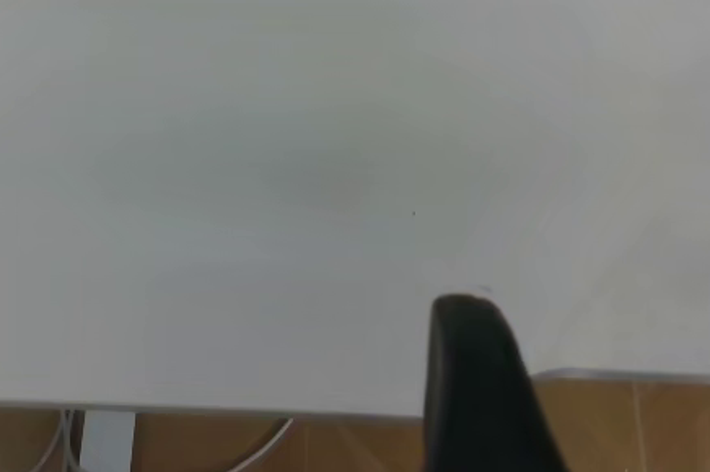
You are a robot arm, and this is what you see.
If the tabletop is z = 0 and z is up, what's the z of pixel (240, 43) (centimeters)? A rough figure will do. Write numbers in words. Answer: zero centimetres
